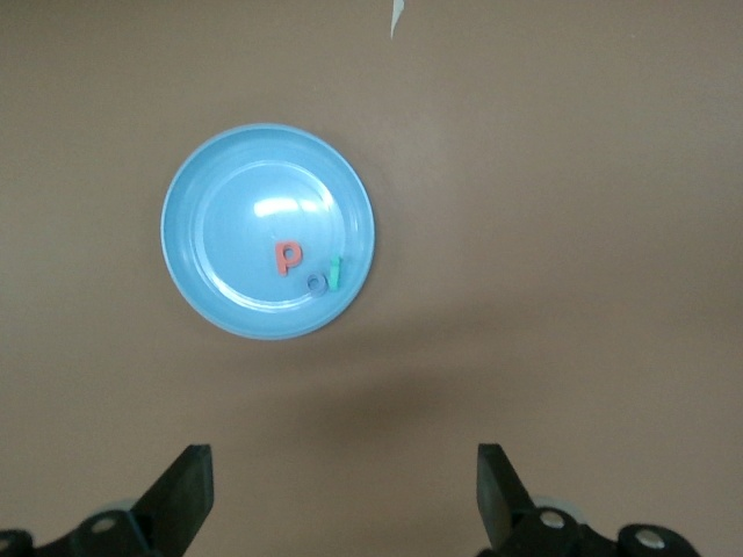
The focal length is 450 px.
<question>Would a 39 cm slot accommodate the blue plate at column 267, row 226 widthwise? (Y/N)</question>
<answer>Y</answer>
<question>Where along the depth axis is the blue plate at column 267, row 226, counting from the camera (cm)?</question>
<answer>43.6</answer>
